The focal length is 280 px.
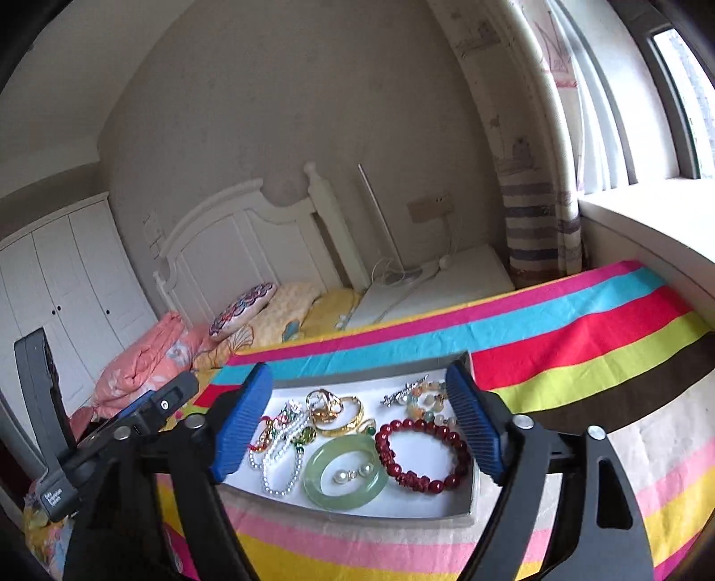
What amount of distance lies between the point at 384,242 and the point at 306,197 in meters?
0.387

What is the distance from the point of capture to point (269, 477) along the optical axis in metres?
0.233

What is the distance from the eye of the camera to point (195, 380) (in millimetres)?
167

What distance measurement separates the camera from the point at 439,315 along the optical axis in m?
0.406

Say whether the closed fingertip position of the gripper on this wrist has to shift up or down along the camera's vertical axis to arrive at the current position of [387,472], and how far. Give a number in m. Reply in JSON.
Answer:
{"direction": "down", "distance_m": 0.099}

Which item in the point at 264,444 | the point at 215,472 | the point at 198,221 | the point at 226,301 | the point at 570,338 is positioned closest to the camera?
the point at 215,472

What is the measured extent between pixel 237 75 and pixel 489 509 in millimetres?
1637

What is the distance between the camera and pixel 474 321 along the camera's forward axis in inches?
13.88

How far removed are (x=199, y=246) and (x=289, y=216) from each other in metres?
0.661

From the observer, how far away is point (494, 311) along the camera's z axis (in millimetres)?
348

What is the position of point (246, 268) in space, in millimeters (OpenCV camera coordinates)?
(-596, -139, 1356)

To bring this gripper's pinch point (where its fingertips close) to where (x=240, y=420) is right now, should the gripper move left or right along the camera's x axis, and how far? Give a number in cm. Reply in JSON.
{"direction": "left", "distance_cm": 4.2}

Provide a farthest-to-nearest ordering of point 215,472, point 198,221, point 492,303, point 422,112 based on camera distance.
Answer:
point 198,221 → point 422,112 → point 492,303 → point 215,472

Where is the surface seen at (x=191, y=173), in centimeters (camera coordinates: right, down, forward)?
(-95.8, -69.8, 124.7)

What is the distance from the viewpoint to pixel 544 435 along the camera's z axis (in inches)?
2.38

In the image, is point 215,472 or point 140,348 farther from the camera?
point 140,348

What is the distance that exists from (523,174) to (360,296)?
0.756 m

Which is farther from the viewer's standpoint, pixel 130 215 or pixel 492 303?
pixel 130 215

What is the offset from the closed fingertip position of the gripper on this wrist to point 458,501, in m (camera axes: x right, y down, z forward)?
(0.070, 0.112, 0.018)

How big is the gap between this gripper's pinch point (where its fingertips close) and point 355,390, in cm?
20.1

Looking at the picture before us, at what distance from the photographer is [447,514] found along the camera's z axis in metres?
0.142

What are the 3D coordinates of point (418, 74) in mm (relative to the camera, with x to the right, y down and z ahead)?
(224, -845, 787)

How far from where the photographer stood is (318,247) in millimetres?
1194

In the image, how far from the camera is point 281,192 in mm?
1165

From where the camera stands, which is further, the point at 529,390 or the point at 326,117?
the point at 326,117

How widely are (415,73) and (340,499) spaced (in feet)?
3.955

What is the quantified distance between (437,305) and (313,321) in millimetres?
502
